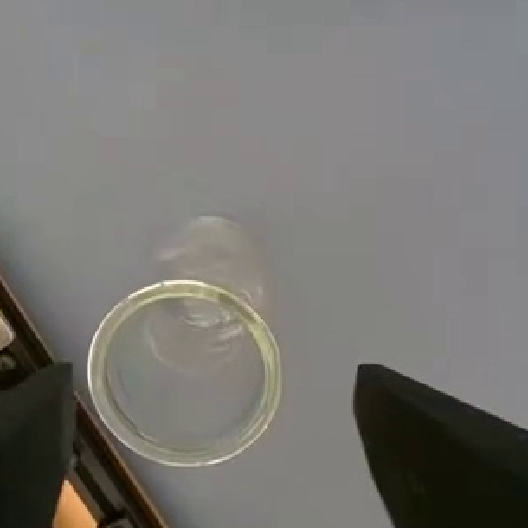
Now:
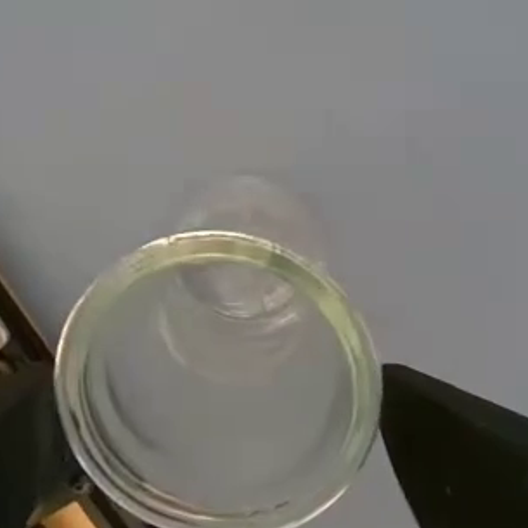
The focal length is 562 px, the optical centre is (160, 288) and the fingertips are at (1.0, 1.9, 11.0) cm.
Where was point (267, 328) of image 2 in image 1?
[220, 336]
